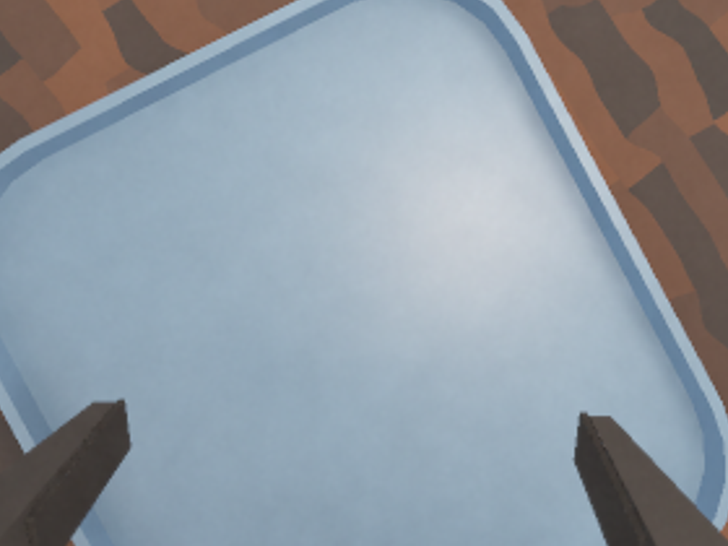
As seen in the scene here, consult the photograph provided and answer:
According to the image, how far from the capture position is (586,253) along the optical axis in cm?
28.1

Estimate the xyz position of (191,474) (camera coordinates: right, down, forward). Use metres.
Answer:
(-0.070, 0.082, 0.276)

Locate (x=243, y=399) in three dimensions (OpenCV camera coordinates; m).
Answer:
(-0.049, 0.052, 0.277)

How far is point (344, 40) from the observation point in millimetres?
279

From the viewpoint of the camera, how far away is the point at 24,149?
0.853ft

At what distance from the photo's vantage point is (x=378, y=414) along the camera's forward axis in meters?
0.278

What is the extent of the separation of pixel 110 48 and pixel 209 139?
5.6cm

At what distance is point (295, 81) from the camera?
27.9cm

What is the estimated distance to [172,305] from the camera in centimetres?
27.7

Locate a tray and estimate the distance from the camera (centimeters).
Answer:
[334, 362], 27.8 centimeters

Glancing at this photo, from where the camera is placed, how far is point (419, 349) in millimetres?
279

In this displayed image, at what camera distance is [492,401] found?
11.00 inches
